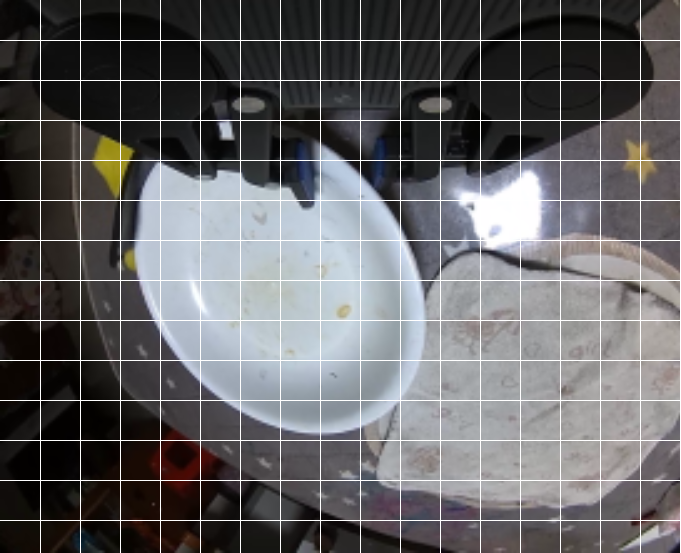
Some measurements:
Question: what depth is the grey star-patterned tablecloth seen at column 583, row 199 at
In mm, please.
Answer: That's 135 mm.

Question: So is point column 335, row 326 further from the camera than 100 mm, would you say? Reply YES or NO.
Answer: YES.

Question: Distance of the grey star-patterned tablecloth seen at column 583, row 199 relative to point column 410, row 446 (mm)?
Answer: That's roughly 240 mm.

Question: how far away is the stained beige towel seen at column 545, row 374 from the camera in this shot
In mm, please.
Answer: About 183 mm.

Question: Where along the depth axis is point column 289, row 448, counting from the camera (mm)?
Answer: It's roughly 324 mm from the lens.

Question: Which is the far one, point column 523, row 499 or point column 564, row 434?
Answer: Point column 523, row 499, by depth.

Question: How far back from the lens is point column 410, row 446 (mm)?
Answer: About 253 mm from the camera.

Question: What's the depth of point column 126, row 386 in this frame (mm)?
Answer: 458 mm, roughly.

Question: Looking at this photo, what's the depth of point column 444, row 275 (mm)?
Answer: 179 mm from the camera.

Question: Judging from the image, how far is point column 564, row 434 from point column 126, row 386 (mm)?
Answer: About 644 mm apart.

